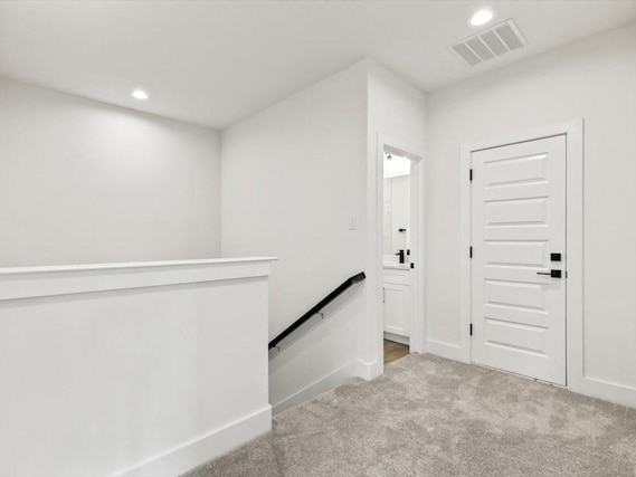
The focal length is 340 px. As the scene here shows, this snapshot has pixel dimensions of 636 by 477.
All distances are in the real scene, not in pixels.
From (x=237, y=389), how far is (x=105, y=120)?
11.4 ft

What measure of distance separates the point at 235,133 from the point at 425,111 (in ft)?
7.95

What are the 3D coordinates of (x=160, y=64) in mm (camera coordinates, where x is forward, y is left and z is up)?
(3012, 1407, 1551)

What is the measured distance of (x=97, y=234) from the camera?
147 inches

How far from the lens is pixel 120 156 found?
12.8ft

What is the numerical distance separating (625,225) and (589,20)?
144 centimetres

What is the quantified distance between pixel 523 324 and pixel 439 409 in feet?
3.84

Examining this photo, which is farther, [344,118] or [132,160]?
[132,160]

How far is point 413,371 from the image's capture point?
3.02 metres

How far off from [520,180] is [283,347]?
275 cm

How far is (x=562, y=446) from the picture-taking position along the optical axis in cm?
198

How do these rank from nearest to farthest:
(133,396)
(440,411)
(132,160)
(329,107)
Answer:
(133,396) → (440,411) → (329,107) → (132,160)

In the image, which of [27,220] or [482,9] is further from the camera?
[27,220]

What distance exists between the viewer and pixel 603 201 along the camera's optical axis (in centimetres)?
260

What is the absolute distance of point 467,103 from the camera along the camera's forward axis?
10.7ft

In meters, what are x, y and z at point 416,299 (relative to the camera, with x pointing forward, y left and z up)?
(3.53, -0.99, -0.62)

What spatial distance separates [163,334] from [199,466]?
704 mm

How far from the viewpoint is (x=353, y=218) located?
298cm

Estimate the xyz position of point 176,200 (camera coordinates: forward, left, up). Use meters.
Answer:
(4.40, 1.85, 0.49)

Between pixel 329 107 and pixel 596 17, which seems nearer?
pixel 596 17

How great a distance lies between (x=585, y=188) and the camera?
2.68m

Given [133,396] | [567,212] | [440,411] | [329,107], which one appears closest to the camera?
[133,396]

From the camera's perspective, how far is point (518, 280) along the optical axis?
118 inches
